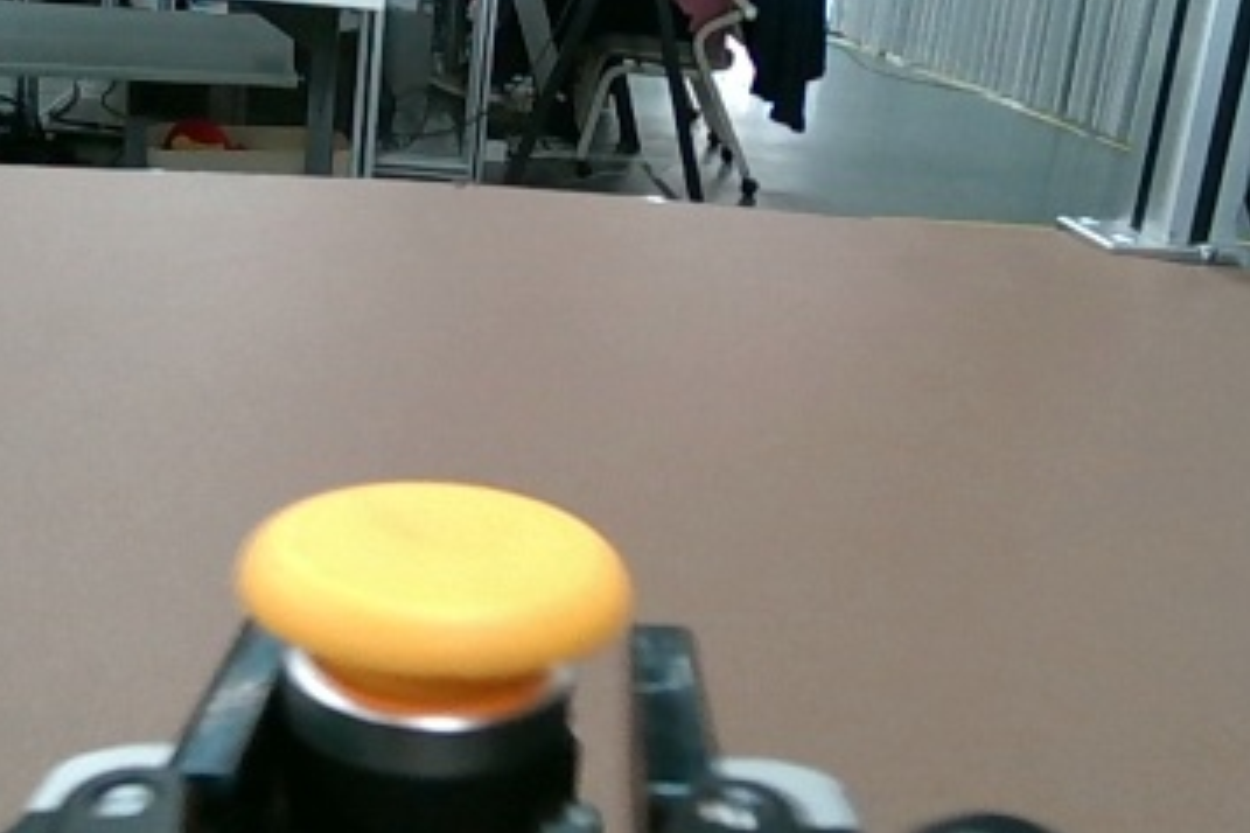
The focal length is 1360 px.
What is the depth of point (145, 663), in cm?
24.1
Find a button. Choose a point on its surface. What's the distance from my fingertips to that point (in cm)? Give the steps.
Where the fingertips would meet: pixel (461, 748), depth ≈ 16.4 cm
Button: pixel (428, 677), depth ≈ 12.3 cm
Ahead = object depth − fingertip depth = 12.3 − 16.4 = -4.1 cm
Right of the fingertips ≈ 0.0 cm
Down from the fingertips ≈ -2.2 cm
Total distance = √(ahead² + right² + down²) = √((-4.1)² + 0.0² + (-2.2)²) = 4.7 cm
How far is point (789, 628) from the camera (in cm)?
27.6
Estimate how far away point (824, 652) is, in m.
0.27
